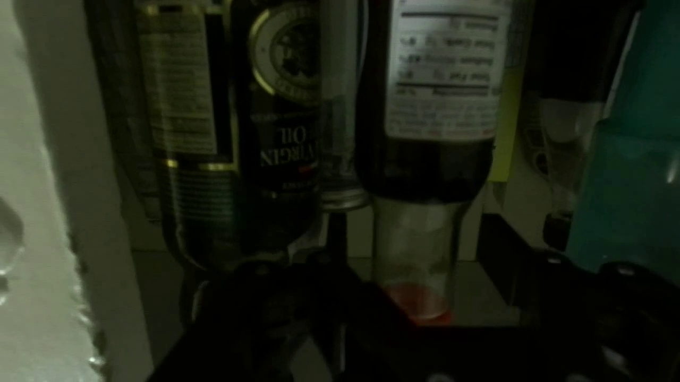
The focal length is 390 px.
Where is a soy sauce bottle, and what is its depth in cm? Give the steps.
Position in the image: (435, 164)
Edges: (355, 146), (490, 164)
Apparent size = √((490 - 355)² + (164 - 146)²) = 136 px
Actual size ≈ 4.5 cm
Distance = focal length · actual size / apparent size = 390 · 4.5 / 136 = 12.9 cm
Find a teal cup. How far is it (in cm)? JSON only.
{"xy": [626, 201], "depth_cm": 14.9}
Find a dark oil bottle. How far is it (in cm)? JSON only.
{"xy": [287, 138], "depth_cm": 14.0}
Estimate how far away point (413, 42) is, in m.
0.108
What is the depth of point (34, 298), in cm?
10.0
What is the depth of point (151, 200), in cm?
38.6
